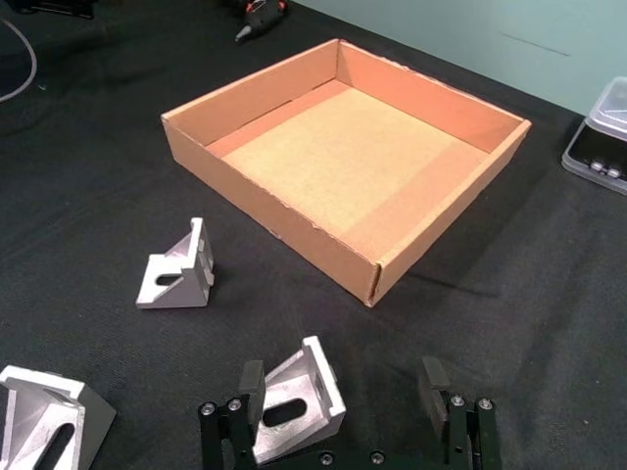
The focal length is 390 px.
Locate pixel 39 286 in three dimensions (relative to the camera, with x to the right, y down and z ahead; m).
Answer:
(-0.163, 0.030, 0.229)

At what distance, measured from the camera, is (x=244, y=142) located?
32.7 cm

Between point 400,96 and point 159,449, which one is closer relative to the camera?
point 159,449

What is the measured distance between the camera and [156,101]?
366mm

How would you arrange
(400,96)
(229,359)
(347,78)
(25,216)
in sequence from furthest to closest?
(347,78), (400,96), (25,216), (229,359)

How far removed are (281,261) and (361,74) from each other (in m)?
0.230

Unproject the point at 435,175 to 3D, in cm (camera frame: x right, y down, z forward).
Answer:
(9.9, -4.8, 30.9)

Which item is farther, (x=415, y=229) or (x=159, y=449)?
(x=415, y=229)

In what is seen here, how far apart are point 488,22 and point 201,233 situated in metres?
0.665

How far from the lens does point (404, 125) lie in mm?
355

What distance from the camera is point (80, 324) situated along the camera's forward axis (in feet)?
0.702

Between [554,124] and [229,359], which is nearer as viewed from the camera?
[229,359]

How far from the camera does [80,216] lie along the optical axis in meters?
0.266

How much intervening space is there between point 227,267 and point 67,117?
23.0 centimetres

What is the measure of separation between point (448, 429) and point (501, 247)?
6.91 inches

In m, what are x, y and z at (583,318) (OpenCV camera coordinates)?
(0.165, 0.051, 0.233)

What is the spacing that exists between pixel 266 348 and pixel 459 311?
0.117 metres

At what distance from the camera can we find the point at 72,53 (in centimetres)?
41.7

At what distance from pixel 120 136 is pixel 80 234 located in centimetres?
11.0

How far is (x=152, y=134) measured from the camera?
0.331 metres

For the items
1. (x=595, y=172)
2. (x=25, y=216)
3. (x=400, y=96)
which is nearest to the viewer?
(x=25, y=216)

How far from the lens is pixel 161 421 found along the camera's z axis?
0.602 ft

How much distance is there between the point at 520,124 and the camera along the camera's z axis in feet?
0.977
